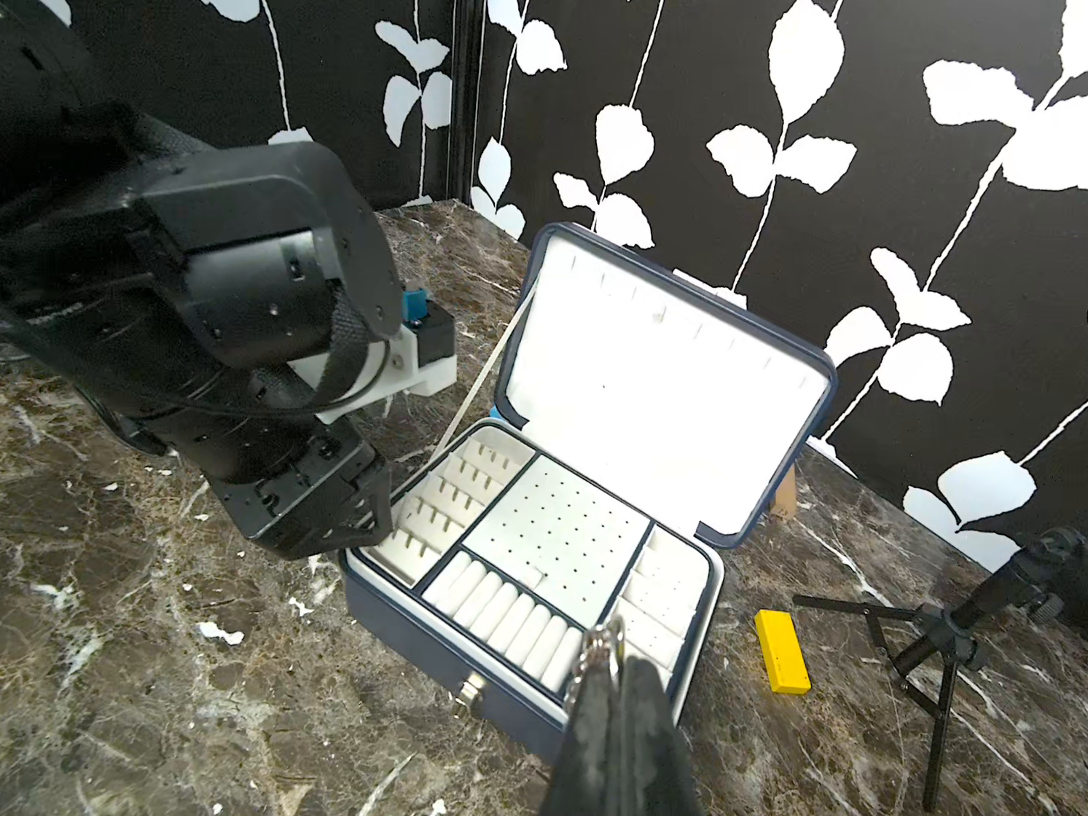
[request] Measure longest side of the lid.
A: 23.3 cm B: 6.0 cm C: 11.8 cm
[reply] A
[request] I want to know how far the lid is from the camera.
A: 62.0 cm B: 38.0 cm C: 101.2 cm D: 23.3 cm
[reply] B
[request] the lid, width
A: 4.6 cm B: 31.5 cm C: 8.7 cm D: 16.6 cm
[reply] D
